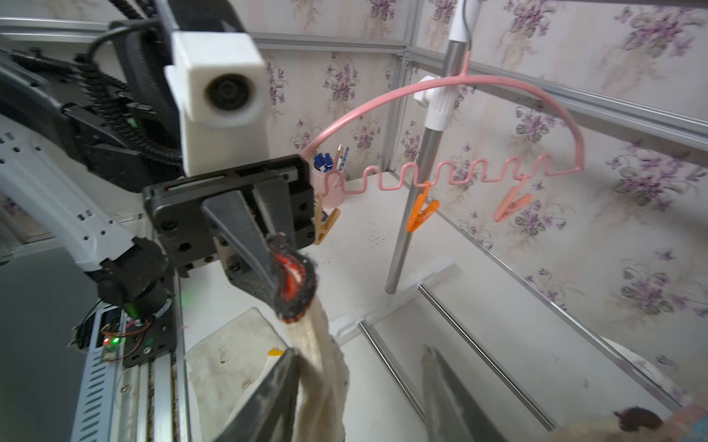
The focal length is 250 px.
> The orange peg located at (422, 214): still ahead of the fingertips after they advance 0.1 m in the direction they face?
yes
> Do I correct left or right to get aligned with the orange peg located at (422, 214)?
right
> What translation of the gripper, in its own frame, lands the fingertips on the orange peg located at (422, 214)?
right 0.094 m, down 0.069 m, forward 0.268 m
